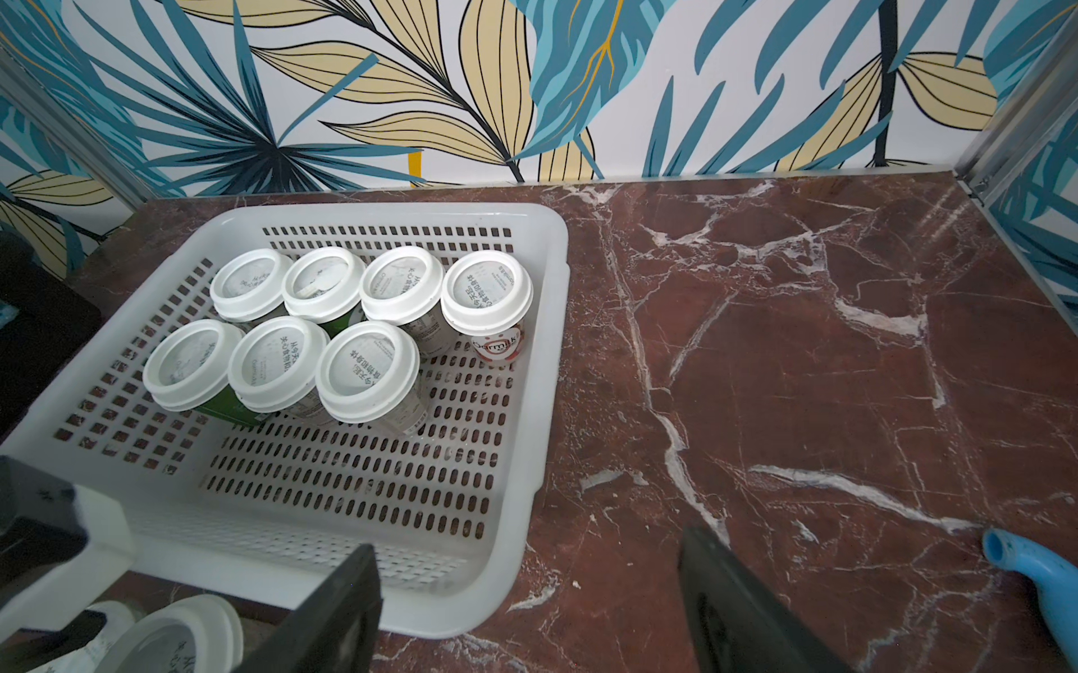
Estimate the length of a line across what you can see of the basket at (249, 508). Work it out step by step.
Physical span ≈ 28.0 cm
Opposite edges: (241, 597), (328, 204)
Span in pixels = √((328 - 241)² + (597 - 204)²) = 403 px
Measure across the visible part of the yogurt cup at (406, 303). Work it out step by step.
Physical span ≈ 5.7 cm
Opposite edges: (366, 312), (439, 297)
Span in pixels = √((439 - 366)² + (312 - 297)²) = 75 px
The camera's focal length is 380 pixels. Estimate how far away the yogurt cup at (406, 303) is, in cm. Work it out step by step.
Distance = focal length × physical span / span in pixels = 380 × 5.7 / 75 = 28.9 cm
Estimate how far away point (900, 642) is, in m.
0.21
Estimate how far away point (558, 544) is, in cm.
26.4
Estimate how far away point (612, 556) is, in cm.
25.5
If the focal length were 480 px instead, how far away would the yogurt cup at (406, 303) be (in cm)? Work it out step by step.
Distance = focal length × physical span / span in pixels = 480 × 5.7 / 75 = 36.5 cm
